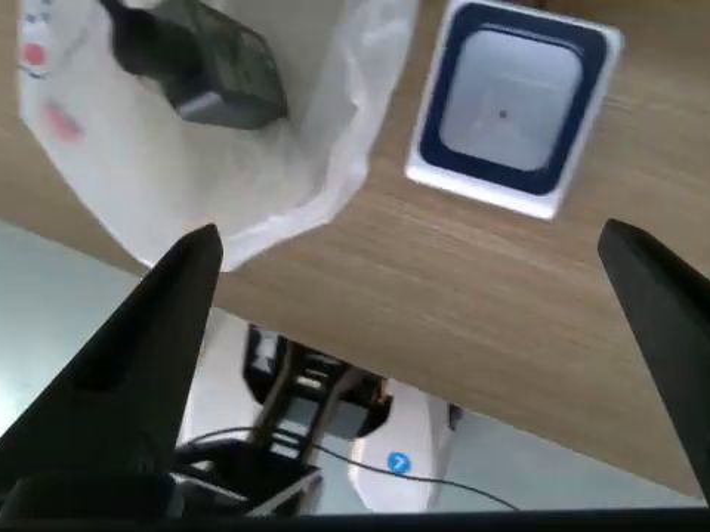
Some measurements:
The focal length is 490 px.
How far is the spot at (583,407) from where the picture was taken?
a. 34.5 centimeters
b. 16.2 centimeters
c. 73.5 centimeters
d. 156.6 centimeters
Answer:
a.
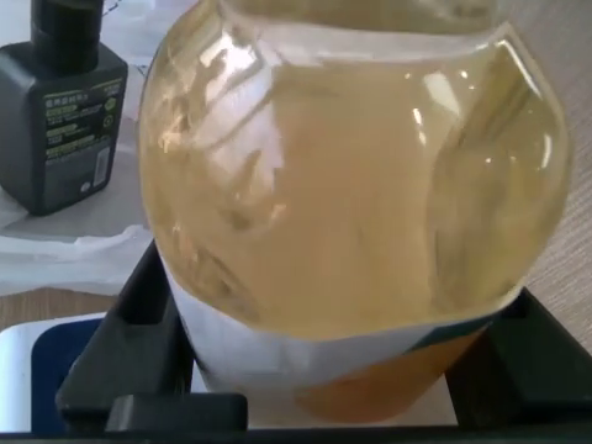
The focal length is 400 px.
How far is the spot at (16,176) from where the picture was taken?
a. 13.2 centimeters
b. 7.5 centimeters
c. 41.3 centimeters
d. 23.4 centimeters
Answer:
d.
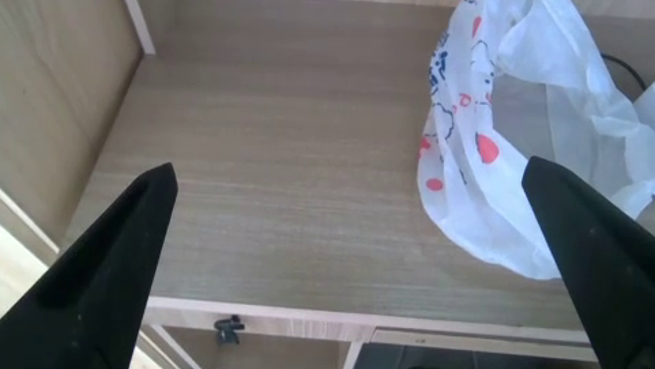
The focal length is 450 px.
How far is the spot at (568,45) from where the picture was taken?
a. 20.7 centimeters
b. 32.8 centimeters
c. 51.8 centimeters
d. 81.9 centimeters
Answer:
c.
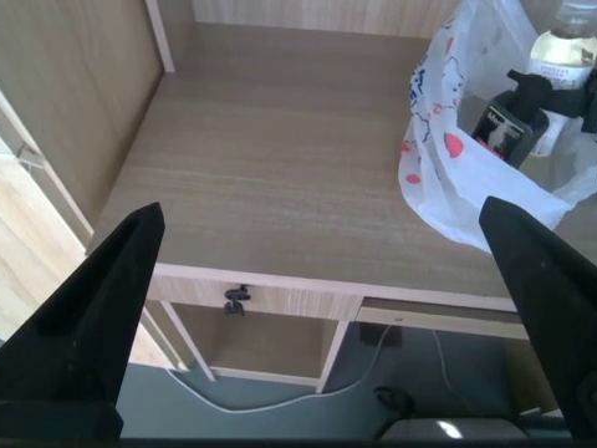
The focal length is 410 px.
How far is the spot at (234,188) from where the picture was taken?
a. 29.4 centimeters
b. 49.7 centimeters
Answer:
b.
